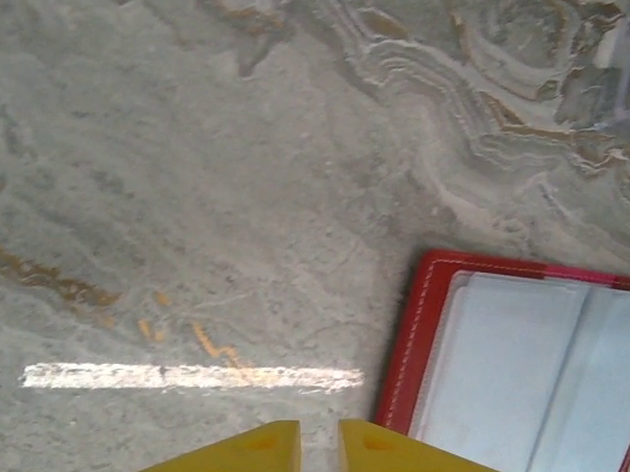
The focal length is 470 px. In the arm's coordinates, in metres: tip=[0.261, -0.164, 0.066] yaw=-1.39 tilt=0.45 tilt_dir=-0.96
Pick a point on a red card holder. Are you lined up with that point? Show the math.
Red card holder: at (439, 267)
Where the gripper would land: (247, 343)
Offset right in the picture ≈ 0.061 m
Offset up in the picture ≈ 0.019 m
Picture right, in the arm's axes = (cos(yaw), sin(yaw)) = (cos(-1.39), sin(-1.39)) = (0.180, -0.984)
Picture up, in the arm's axes = (-sin(yaw), cos(yaw)) = (0.984, 0.180)
Move = offset right · picture right + offset up · picture up = 0.061 · (0.180, -0.984) + 0.019 · (0.984, 0.180) = (0.030, -0.057) m
Goal = tip + move = (0.261, -0.164) + (0.030, -0.057) = (0.291, -0.221) m
Length of the move = √(0.030² + (-0.057)²) = 0.064 m
Lined up (within 0.02 m)? 0.064 ≥ 0.02, so no
